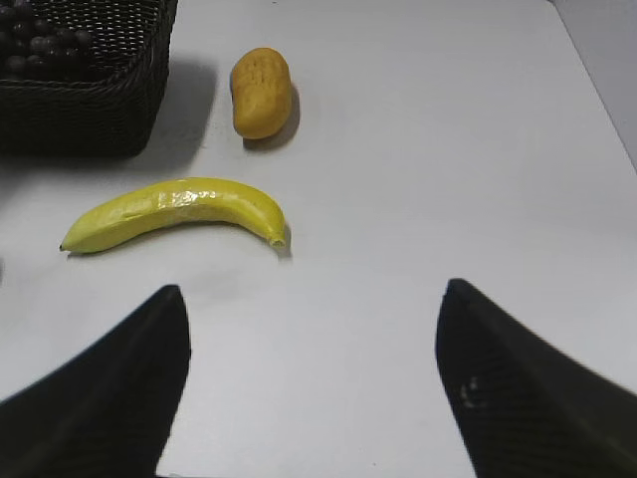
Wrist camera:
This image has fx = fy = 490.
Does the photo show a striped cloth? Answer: No
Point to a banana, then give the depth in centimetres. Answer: [175, 213], 41.9 cm
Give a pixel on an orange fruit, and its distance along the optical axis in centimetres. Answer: [262, 92], 48.5 cm
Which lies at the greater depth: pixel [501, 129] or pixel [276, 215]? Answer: pixel [501, 129]
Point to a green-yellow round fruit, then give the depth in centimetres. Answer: No green-yellow round fruit visible
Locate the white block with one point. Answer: No white block in this image
